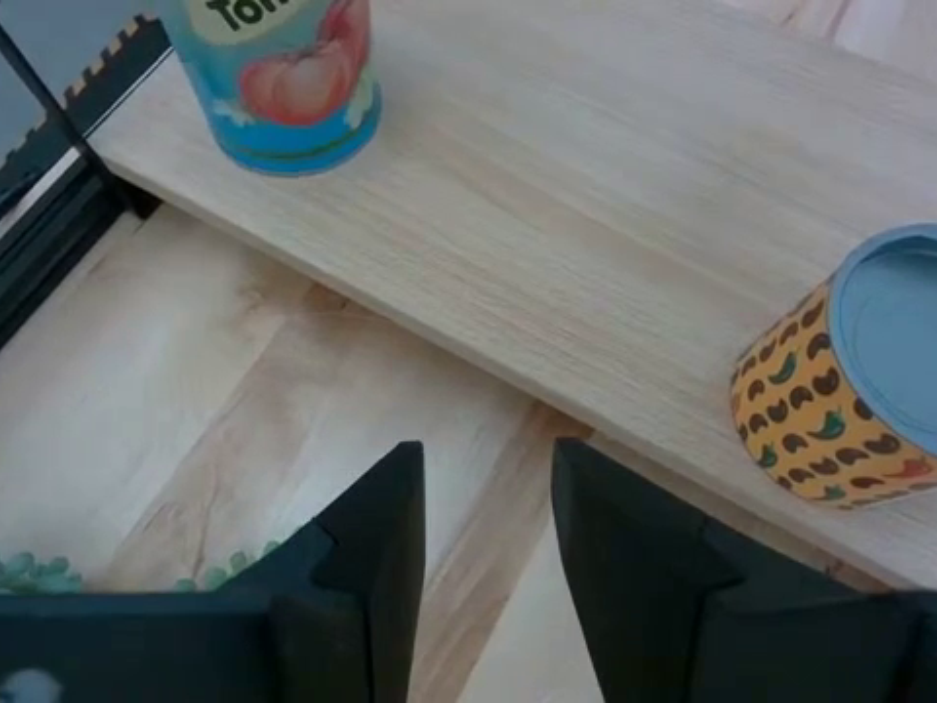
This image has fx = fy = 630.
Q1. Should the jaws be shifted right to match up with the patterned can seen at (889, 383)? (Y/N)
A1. Y

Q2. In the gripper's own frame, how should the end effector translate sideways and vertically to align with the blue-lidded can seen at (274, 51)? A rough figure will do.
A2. 6 centimeters left; 8 centimeters up

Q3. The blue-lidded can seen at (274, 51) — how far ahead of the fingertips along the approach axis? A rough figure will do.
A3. 11 centimeters

